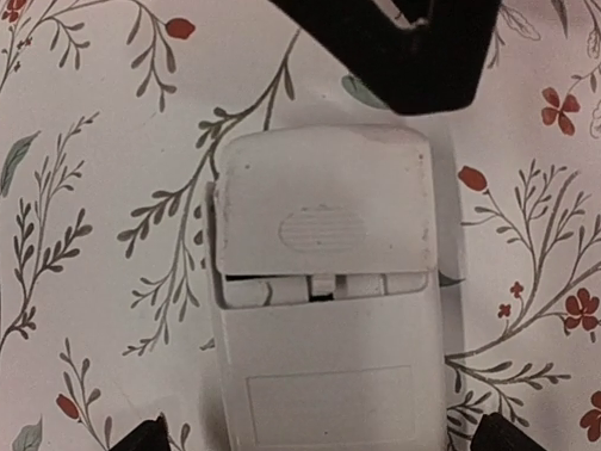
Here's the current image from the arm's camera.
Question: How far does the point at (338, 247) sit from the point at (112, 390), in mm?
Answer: 88 mm

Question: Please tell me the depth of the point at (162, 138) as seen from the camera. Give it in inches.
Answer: 4.5 in

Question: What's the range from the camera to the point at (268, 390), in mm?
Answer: 88 mm

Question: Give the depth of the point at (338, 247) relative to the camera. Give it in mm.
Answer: 87 mm

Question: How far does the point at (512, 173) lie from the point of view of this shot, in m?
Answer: 0.100 m

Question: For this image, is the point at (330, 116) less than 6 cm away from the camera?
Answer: no

